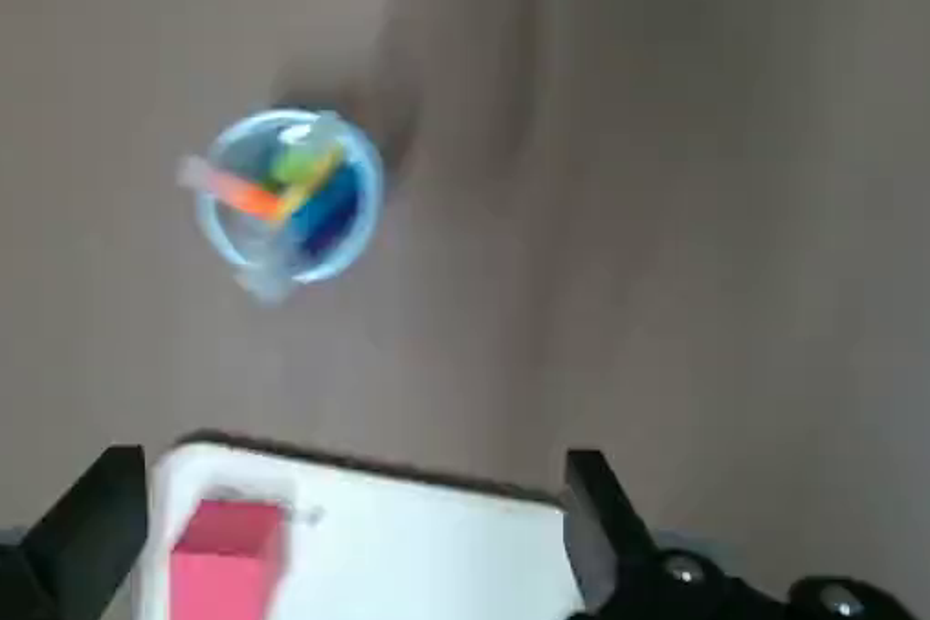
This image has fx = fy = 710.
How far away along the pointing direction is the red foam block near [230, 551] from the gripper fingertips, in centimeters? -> About 26.4 cm, forward only.
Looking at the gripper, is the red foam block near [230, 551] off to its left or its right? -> Left, judging by the image.
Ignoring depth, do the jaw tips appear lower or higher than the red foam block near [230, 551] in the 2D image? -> In the 2D image, the jaw tips appear higher than the red foam block near [230, 551].
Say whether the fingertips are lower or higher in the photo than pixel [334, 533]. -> In the photo, the fingertips appear higher than pixel [334, 533].
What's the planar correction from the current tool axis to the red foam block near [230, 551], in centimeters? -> You'd move 10.1 cm to the left and 18.5 cm down.
